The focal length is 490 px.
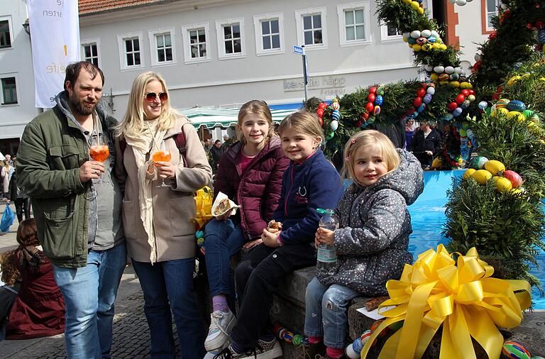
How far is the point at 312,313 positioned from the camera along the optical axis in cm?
252

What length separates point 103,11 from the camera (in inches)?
843

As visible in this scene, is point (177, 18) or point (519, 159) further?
point (177, 18)

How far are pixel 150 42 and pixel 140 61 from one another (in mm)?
977

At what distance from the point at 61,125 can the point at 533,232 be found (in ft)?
8.65

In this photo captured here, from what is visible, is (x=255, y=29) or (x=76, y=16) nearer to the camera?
(x=76, y=16)

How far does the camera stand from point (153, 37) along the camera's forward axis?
21422mm

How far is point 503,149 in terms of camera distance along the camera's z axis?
8.84 feet

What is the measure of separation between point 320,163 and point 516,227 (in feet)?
3.78

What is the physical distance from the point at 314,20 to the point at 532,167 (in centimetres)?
1843

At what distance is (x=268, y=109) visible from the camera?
3533 millimetres

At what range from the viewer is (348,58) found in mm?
19609

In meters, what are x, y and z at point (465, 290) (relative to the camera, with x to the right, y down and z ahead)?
(0.71, 0.41, 1.79)

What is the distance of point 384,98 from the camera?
5.80 m

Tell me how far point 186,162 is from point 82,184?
0.69 meters

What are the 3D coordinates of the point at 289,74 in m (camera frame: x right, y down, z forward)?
(0.72, -4.34, 20.14)

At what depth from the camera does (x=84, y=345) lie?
2.94 metres

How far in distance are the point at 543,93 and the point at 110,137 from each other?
113 inches

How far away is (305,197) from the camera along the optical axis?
2967 millimetres

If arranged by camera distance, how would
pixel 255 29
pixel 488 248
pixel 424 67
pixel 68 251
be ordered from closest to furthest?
pixel 488 248 < pixel 68 251 < pixel 424 67 < pixel 255 29

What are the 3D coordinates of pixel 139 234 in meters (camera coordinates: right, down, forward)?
(-0.85, 0.35, 3.10)

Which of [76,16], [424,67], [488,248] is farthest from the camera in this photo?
[76,16]

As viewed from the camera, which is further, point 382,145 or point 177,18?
point 177,18
